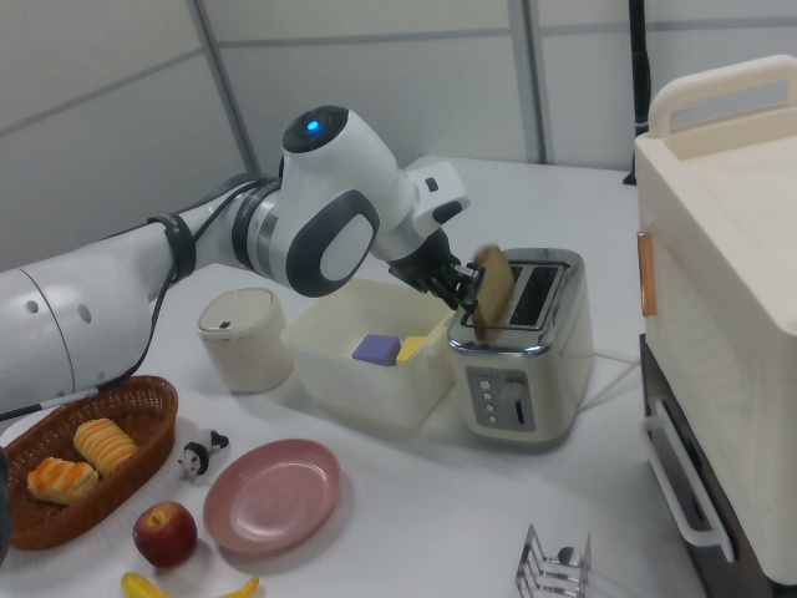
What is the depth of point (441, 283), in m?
0.896
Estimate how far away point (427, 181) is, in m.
0.814
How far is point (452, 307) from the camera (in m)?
0.982
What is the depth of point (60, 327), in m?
0.552
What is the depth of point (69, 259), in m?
0.594
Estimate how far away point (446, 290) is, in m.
0.914
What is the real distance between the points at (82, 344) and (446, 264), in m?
0.429
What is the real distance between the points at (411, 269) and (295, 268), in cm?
18.1
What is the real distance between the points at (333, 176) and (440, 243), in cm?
18.8
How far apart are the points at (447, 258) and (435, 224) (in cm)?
6.8
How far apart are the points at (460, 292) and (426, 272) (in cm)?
9.1
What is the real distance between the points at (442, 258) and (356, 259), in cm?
15.4
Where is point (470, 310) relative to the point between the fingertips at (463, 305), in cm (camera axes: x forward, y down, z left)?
-1.9, 0.6, -0.6
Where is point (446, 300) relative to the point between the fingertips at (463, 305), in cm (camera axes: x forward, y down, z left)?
-1.6, -0.7, 2.4
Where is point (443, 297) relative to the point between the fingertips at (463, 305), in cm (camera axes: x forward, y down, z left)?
-2.2, -1.1, 2.7
